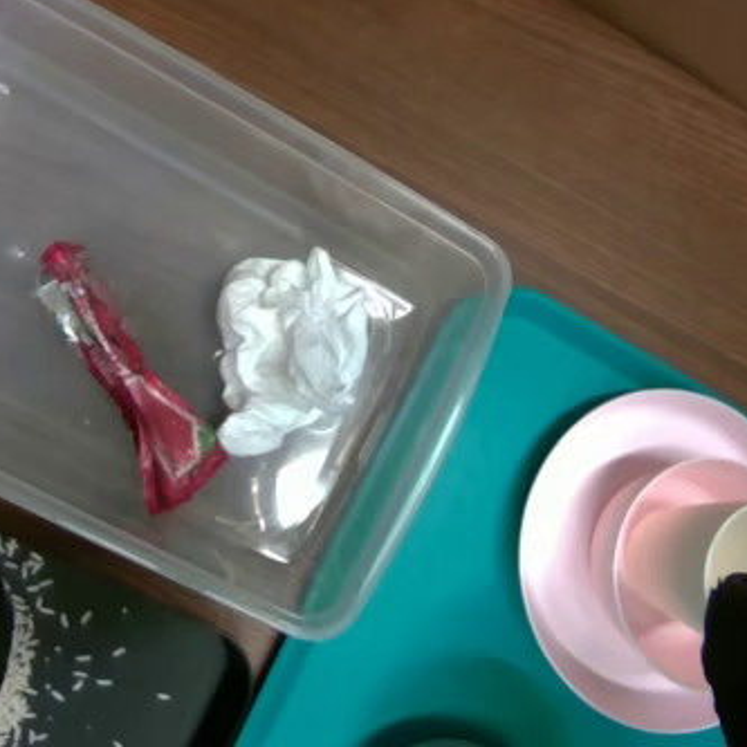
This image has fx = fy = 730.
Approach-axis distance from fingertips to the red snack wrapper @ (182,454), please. 0.227 m
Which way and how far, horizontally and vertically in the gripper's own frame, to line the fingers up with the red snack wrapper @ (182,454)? 0.087 m to the left, 0.133 m down
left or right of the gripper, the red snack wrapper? left
